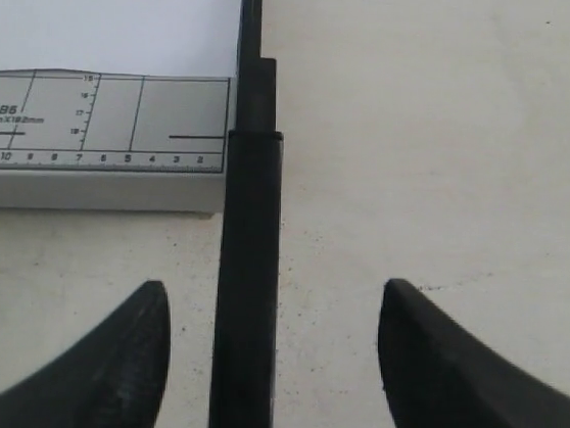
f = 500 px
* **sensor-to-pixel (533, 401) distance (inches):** 3
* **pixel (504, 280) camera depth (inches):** 9
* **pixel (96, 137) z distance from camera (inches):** 8
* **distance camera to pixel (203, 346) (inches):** 8
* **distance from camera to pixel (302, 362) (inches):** 8
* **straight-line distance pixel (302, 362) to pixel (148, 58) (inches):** 6
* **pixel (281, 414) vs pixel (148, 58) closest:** pixel (281, 414)
